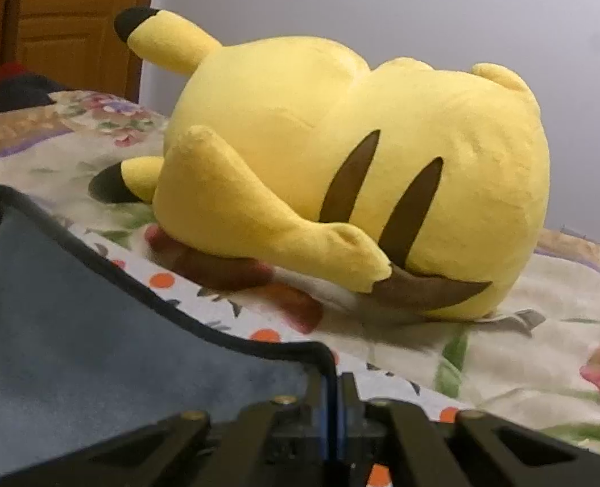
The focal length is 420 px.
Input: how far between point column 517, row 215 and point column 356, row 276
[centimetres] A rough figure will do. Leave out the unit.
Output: 13
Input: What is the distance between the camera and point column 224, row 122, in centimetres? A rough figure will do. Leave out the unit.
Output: 35
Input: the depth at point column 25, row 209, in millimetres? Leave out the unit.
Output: 211
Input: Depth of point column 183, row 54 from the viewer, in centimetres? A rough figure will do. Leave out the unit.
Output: 41
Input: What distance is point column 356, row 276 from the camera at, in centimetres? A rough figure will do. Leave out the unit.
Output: 31
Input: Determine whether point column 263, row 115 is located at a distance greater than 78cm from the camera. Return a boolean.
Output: false
